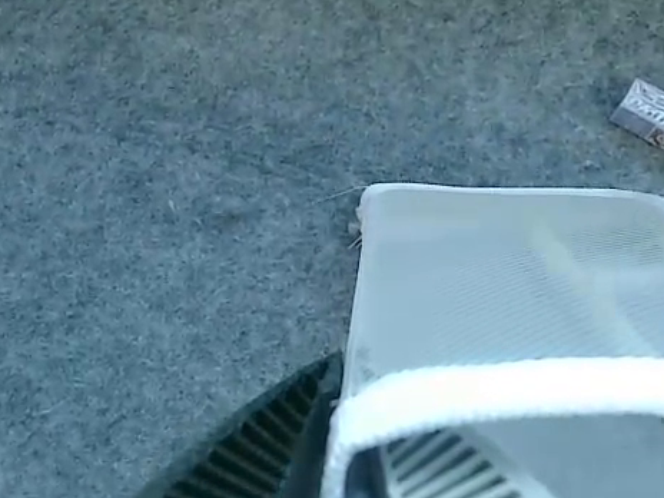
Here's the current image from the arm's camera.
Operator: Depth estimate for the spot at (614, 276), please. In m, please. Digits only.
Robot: 0.246
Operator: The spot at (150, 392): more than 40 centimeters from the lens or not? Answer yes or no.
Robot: no
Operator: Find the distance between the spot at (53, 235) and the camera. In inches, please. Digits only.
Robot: 12.3
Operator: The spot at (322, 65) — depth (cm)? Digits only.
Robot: 31.1
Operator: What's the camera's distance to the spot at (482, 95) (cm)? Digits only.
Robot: 29.6
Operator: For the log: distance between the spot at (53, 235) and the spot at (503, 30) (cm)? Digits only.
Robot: 23.1
